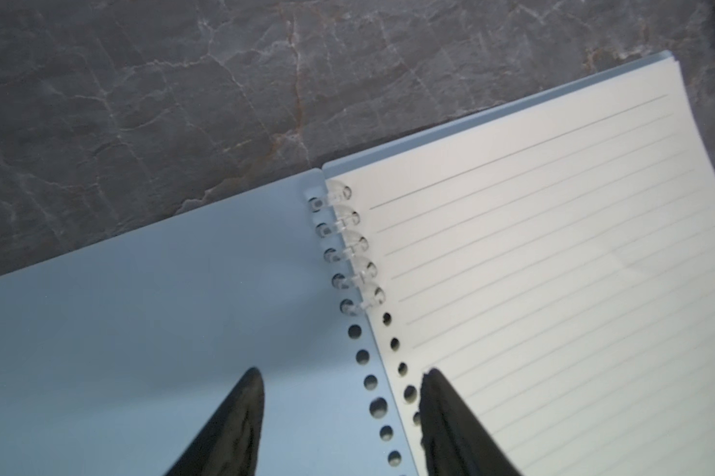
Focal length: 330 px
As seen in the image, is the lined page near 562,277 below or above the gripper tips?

Above

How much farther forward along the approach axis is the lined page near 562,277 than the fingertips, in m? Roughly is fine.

About 0.05 m

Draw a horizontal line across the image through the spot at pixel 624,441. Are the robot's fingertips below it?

No

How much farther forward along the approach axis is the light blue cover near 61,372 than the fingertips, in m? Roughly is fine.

About 0.01 m

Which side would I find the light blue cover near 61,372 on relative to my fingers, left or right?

Left

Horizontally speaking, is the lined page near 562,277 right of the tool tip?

Yes

